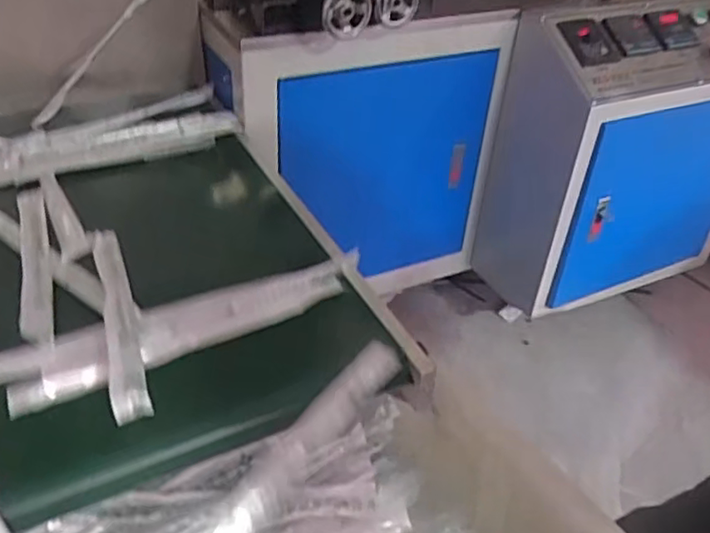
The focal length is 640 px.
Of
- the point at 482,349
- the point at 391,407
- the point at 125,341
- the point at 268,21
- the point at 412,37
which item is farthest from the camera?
the point at 482,349

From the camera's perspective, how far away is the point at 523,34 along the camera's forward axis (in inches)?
36.44

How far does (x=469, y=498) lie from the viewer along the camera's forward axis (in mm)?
626

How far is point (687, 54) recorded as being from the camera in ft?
3.18

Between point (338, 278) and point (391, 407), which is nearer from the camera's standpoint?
point (338, 278)

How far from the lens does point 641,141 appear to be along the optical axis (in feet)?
3.14

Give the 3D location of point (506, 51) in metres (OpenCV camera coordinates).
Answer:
(0.230, -0.326, 0.969)

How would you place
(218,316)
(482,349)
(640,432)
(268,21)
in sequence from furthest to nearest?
(482,349) > (640,432) > (268,21) > (218,316)

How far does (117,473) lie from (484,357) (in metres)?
0.82

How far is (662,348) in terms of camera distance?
120.8 cm

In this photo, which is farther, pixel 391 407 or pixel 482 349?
pixel 482 349

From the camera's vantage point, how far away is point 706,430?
1120mm

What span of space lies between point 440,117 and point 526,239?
0.814 feet

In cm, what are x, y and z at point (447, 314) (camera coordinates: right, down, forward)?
(18.1, 9.3, 128.0)

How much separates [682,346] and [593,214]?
39.1 cm

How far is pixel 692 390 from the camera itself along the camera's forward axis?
45.40 inches

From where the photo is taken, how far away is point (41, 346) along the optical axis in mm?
513

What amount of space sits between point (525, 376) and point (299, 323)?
70.9cm

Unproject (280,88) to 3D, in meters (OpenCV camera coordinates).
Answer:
(-0.100, -0.238, 0.847)

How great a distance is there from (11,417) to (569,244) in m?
0.83

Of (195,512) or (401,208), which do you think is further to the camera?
(401,208)

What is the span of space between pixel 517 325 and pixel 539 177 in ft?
1.21

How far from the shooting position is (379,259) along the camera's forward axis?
3.719 ft
